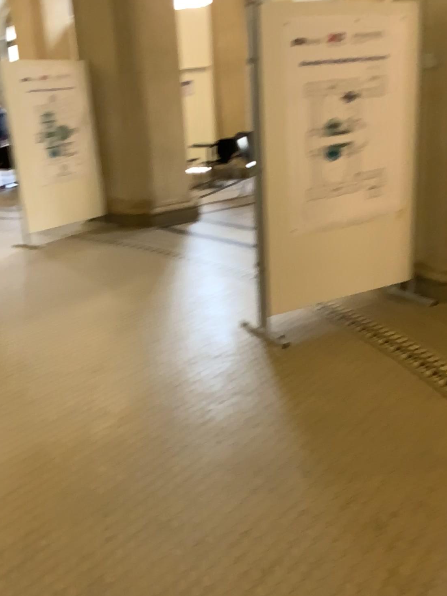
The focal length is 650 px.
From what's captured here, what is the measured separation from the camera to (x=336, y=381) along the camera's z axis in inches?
135

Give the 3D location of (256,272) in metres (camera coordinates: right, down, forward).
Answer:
(0.21, -0.16, 4.09)

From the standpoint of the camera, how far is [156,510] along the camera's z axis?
8.03 feet

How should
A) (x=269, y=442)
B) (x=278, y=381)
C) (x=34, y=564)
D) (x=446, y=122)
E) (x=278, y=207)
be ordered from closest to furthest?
(x=34, y=564) → (x=269, y=442) → (x=278, y=381) → (x=278, y=207) → (x=446, y=122)

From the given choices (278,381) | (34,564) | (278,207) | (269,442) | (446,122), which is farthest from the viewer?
(446,122)

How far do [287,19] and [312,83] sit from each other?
391 mm

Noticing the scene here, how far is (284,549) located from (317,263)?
2304mm

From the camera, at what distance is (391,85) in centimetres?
414

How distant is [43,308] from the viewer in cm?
484

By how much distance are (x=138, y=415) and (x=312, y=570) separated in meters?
1.35

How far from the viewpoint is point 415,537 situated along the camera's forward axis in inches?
87.7

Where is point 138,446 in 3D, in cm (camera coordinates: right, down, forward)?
(-39, 67, 291)

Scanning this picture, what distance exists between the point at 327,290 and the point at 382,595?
251cm

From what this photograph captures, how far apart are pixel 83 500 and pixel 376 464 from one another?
3.93 feet

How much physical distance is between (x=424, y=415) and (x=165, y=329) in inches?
74.4

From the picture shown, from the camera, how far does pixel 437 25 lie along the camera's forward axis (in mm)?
4141

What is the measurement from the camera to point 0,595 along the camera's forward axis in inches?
80.9

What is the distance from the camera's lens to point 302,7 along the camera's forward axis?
12.1ft

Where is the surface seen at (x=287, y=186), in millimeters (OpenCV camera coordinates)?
(384, -667, 3883)

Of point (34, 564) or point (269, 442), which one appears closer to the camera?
point (34, 564)

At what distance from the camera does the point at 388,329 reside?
162 inches
